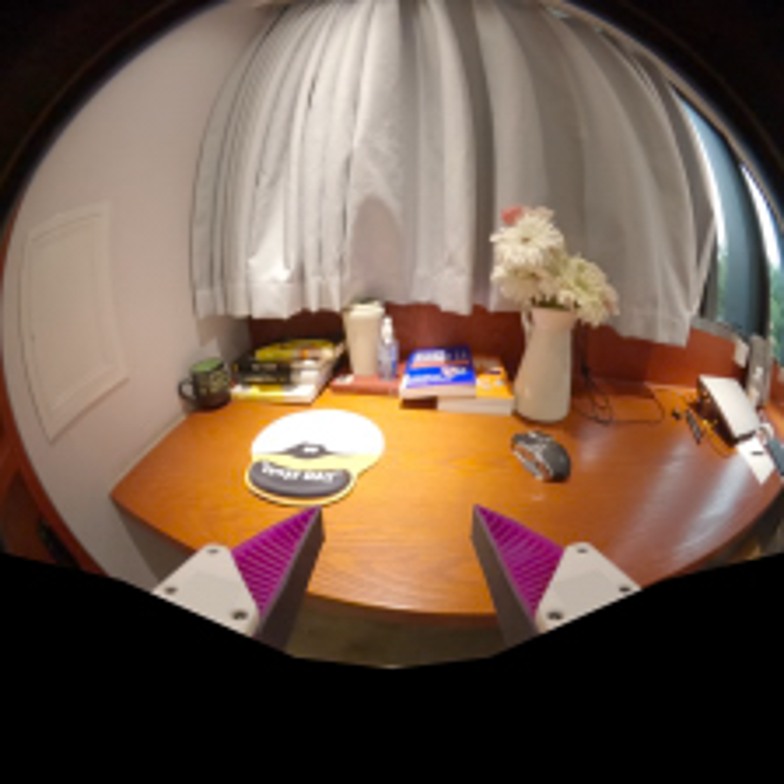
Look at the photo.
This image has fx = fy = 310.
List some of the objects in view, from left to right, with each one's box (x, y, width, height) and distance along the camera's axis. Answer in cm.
- dark mug: [178, 357, 53, 53]; 58.5 cm
- mouse pad: [245, 410, 140, 94]; 47.3 cm
- book: [252, 340, 91, 24]; 69.5 cm
- book: [329, 374, 70, 22]; 67.5 cm
- clear plastic bottle: [378, 315, 21, 63]; 63.1 cm
- book: [399, 346, 77, 53]; 63.5 cm
- book: [438, 354, 76, 62]; 62.7 cm
- computer mouse: [511, 430, 59, 53]; 41.1 cm
- white flower vase: [514, 308, 64, 116]; 51.9 cm
- black cable: [574, 326, 94, 98]; 61.3 cm

